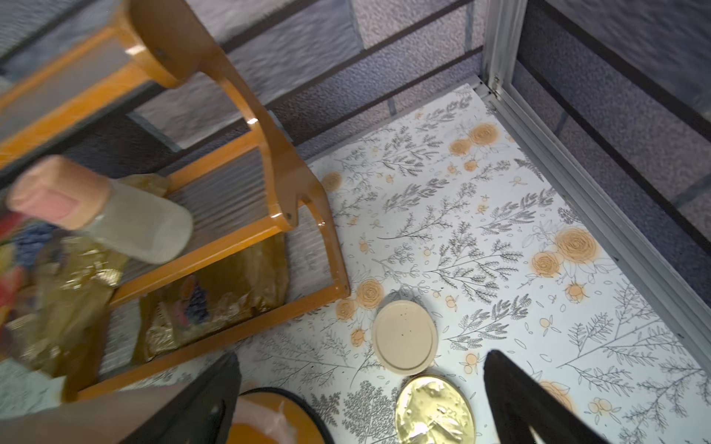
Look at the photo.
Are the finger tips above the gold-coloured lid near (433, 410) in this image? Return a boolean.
true
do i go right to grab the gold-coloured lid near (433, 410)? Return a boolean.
true
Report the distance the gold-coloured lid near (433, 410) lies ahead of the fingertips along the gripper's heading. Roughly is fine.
10cm
